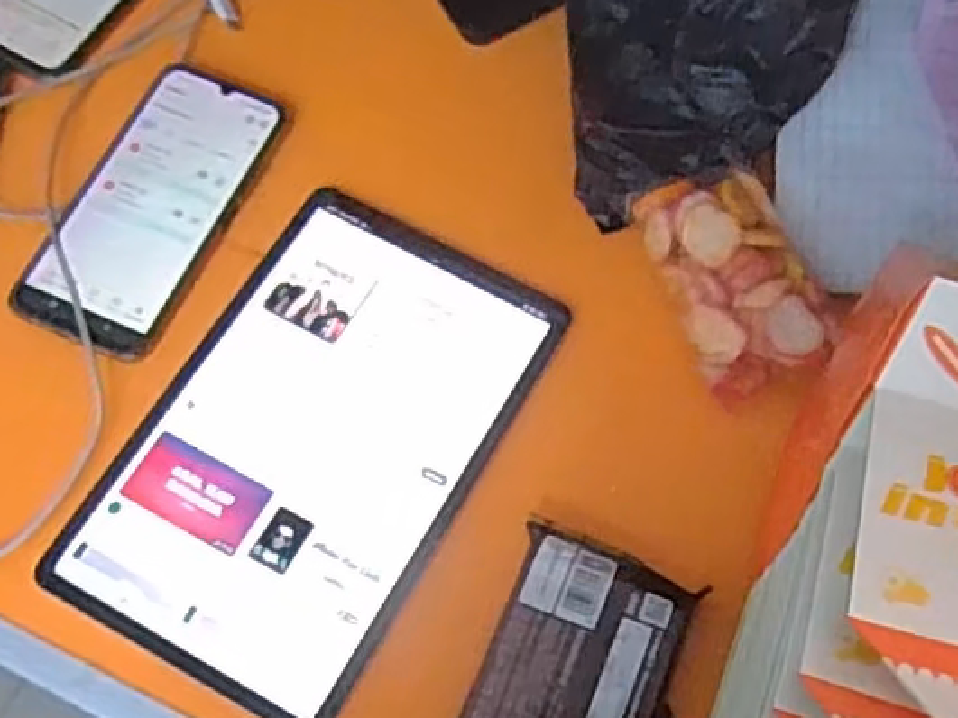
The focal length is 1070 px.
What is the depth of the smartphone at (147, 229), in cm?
58.4
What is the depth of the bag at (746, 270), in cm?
55.8
